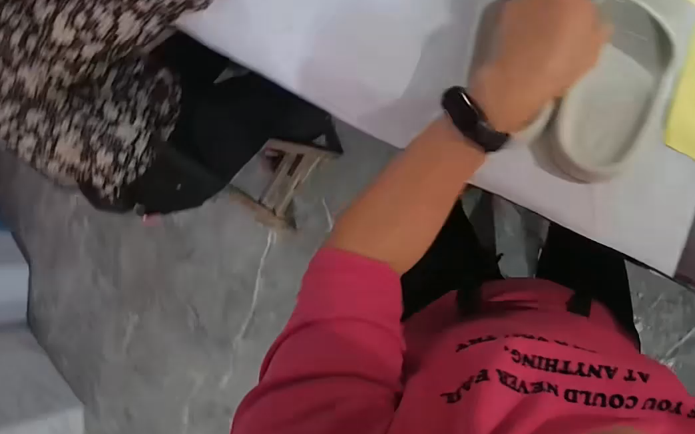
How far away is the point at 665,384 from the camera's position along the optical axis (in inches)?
8.54

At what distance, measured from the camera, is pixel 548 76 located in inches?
9.99

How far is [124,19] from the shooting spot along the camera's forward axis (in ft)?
1.184

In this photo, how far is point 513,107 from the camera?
0.850 ft

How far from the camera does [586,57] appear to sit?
263 mm

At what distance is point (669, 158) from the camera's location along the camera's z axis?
0.279 meters

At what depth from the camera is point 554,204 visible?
0.320 metres

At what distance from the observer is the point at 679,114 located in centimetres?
27.7

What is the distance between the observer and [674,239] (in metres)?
0.283

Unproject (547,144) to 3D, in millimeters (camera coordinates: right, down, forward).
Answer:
(169, -60, 315)

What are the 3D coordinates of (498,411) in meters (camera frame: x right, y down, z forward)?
(0.081, 0.120, 0.214)
